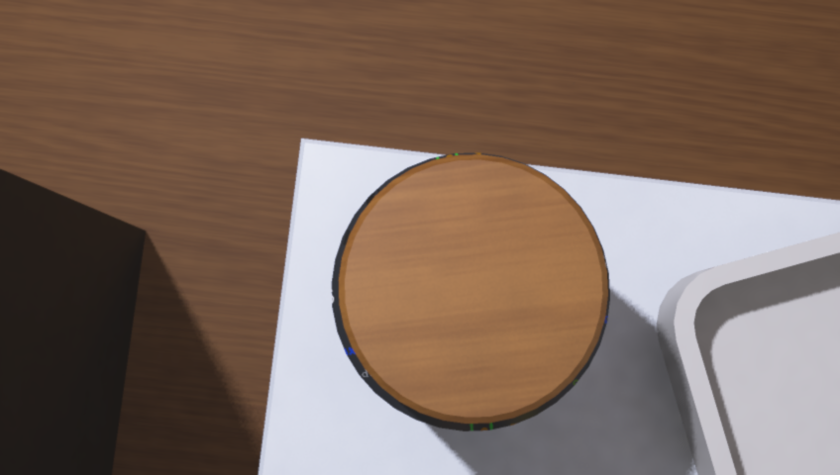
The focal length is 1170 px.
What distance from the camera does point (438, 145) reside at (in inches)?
50.54

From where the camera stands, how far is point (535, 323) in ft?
1.156

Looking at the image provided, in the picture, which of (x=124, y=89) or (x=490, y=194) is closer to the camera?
(x=490, y=194)

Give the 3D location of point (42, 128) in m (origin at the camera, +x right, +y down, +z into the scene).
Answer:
(-0.415, -0.120, 1.286)

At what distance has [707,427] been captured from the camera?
0.446 meters

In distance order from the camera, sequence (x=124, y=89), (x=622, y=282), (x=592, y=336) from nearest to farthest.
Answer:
(x=592, y=336), (x=622, y=282), (x=124, y=89)

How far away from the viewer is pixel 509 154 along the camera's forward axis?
128.3cm

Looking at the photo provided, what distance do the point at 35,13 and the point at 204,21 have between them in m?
0.188

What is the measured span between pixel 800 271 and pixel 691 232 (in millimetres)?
47

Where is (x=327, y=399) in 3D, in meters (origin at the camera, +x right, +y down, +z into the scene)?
(-0.038, 0.066, 0.481)

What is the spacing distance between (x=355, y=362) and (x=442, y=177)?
0.215ft

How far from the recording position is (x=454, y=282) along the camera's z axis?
354mm

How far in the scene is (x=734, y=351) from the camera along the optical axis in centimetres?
47.9

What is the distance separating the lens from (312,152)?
49.0 cm

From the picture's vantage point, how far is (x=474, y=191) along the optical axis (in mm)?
356

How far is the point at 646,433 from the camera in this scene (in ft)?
1.572

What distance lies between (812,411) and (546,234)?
18.7 cm

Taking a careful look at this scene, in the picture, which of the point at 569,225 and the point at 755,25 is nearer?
the point at 569,225

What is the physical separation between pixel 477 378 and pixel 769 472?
183 mm

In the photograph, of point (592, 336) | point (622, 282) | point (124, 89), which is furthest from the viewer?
point (124, 89)

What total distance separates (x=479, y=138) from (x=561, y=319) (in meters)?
0.942

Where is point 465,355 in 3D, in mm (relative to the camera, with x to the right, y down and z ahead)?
(14, 36, 351)
